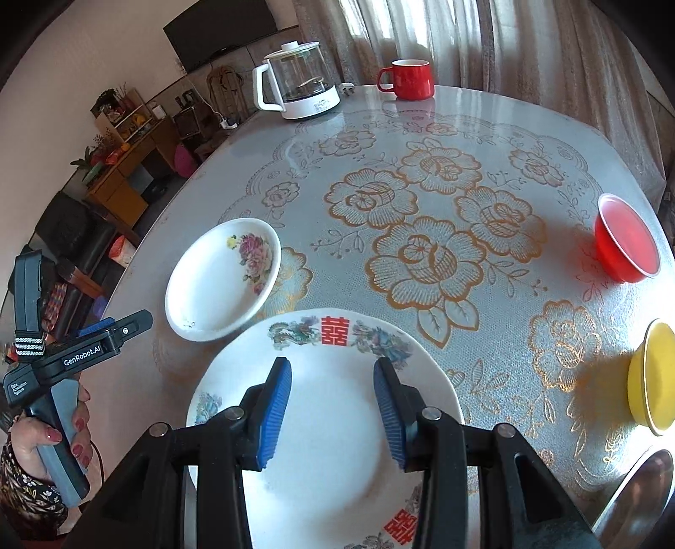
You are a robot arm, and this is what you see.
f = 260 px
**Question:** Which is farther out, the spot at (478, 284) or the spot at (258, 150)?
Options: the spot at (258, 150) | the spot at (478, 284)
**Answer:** the spot at (258, 150)

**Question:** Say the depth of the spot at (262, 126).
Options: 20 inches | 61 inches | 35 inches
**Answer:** 20 inches

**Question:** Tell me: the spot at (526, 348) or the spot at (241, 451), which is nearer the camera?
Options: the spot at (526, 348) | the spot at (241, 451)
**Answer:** the spot at (241, 451)

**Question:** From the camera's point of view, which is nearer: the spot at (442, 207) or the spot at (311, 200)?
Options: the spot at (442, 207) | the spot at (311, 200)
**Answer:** the spot at (442, 207)

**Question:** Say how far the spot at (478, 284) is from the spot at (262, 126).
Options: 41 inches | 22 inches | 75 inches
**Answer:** 22 inches

